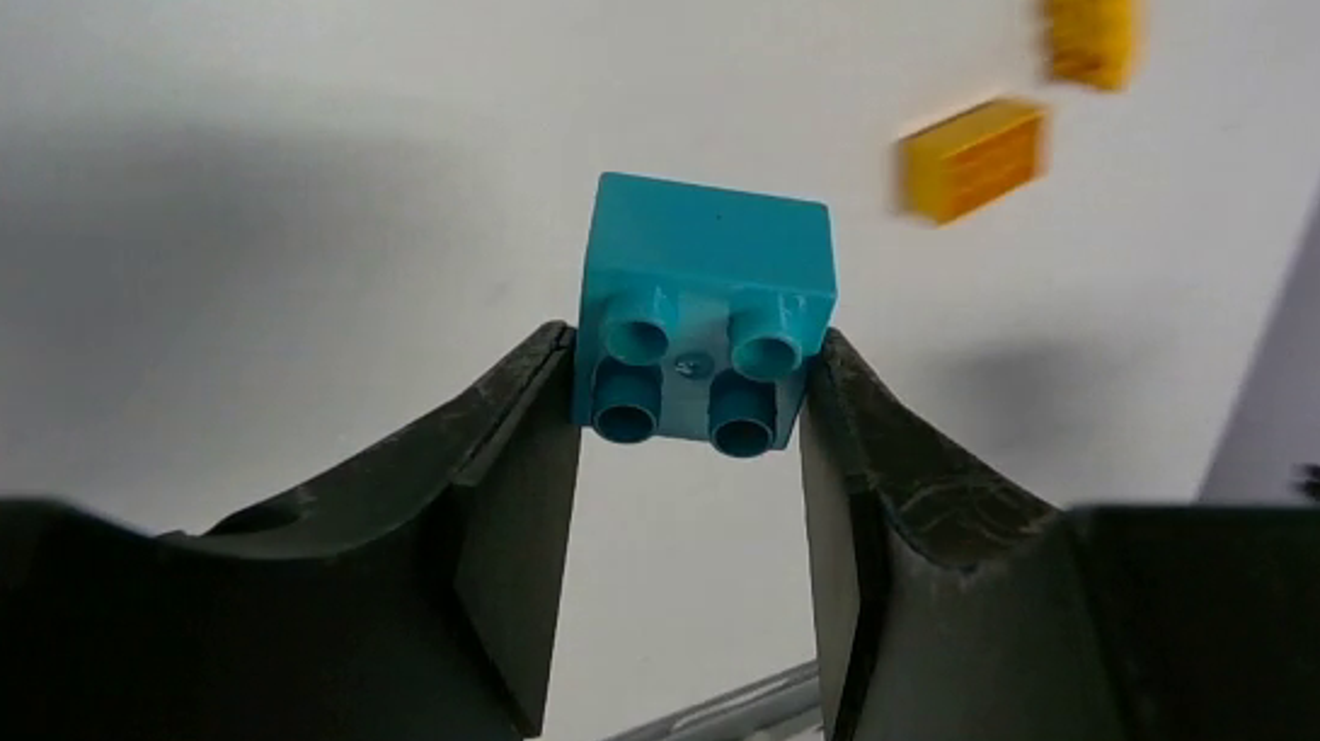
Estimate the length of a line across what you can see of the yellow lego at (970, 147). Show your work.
True size ≈ 3.7 cm
Edge pixels: (957, 118), (993, 199)
Size in the image = √((993 − 957)² + (199 − 118)²) = 89 px
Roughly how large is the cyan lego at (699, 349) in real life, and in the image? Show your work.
True size ≈ 3.7 cm
Edge pixels: (687, 437), (723, 191)
Size in the image = √((723 − 687)² + (437 − 191)²) = 249 px
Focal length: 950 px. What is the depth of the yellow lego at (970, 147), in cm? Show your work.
Depth = focal length × true size / size in the image = 950 × 3.7 / 89 = 39.5 cm
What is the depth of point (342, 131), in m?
0.236
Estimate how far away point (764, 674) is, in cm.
44.8
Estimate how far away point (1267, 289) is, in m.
0.694
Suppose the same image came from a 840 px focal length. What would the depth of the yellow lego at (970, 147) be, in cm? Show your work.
Depth = focal length × true size / size in the image = 840 × 3.7 / 89 = 34.9 cm
